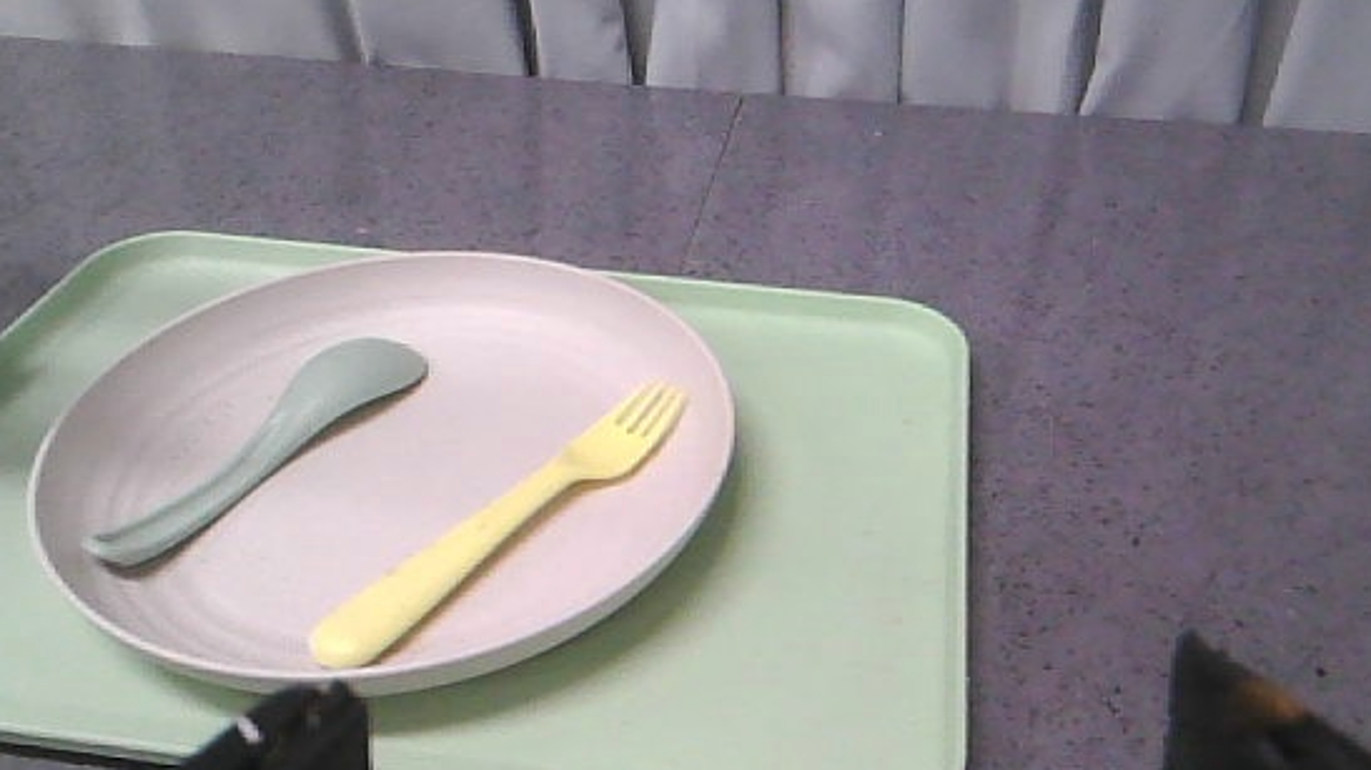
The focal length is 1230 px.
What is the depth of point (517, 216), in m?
0.601
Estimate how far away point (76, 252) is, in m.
0.566
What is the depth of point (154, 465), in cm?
42.7
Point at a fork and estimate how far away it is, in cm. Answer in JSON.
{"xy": [610, 450], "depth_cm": 44.2}
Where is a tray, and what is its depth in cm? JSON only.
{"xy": [773, 701], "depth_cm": 35.9}
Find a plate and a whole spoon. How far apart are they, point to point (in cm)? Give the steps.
Plate: pixel (532, 344), depth ≈ 49.0 cm
Whole spoon: pixel (349, 374), depth ≈ 45.6 cm
Offset in the image plane ≈ 6.3 cm
Depth offset = 49.0 - 45.6 = 3.4 cm
Distance = √(offset in the image plane² + depth offset²) = √(6.3² + 3.4²) = 7.2 cm
